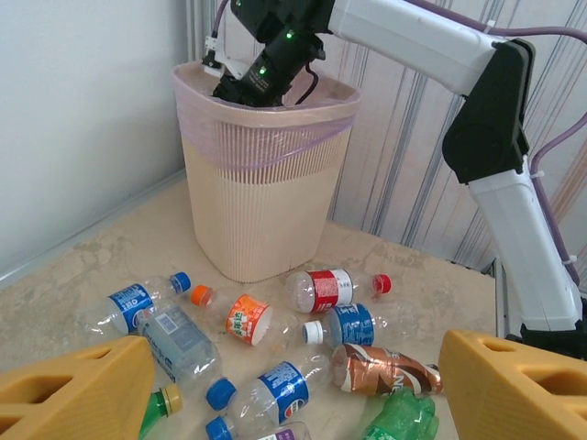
The lateral and vertical move bringing the gripper in line with the green bottle at [406, 417] is 0.125 m to the right and 0.292 m down.
The along-axis distance from the fingertips to the bin at [263, 165] works out to 0.369 m.
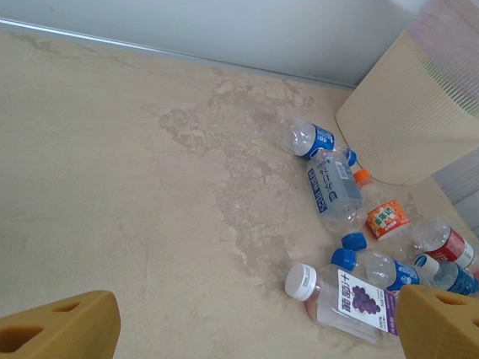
The lateral and vertical move bringing the gripper in line with the white grape-labelled bottle at [341, 302] is 0.100 m to the right and 0.212 m down.
The along-axis distance from the fingertips to the white grape-labelled bottle at [341, 302] works out to 0.204 m.
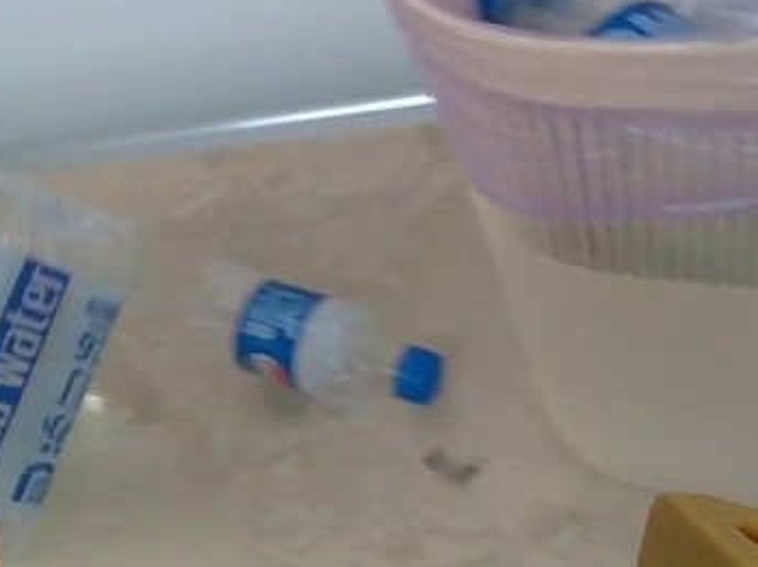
The along-axis distance from the fingertips to the bottle at [323, 345] works out to 0.321 m.
